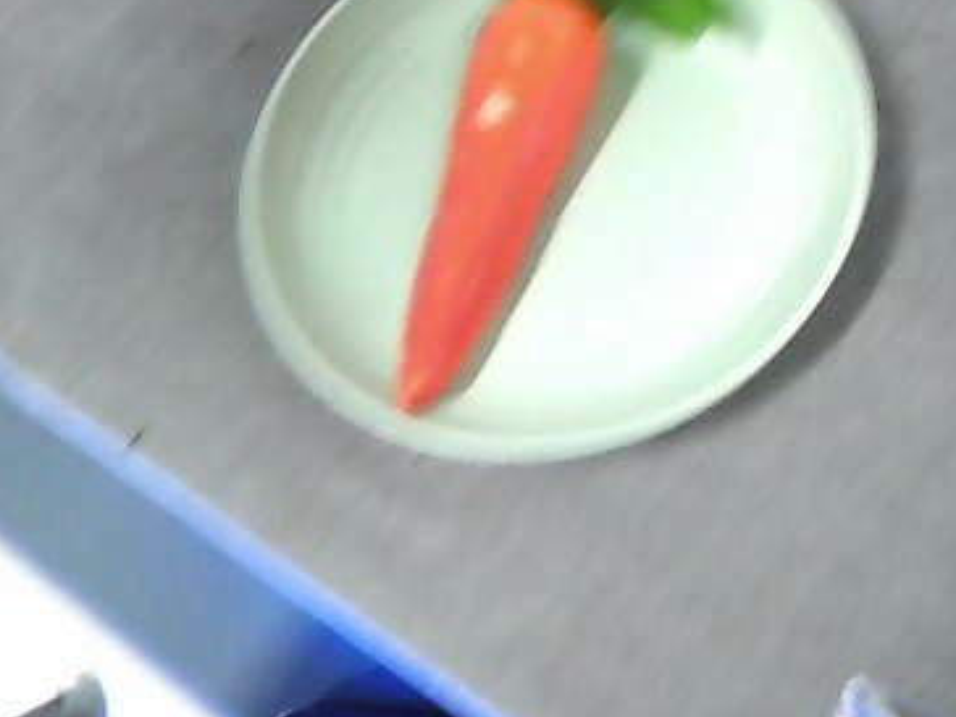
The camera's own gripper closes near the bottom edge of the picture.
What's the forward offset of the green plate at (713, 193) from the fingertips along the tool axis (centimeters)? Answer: 27.1 centimeters
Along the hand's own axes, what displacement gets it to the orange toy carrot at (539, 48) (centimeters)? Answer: 1.9 centimeters to the right, then 6.6 centimeters up, then 27.2 centimeters forward
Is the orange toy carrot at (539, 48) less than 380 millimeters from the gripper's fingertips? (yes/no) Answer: yes
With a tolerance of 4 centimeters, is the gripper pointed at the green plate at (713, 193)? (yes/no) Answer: no
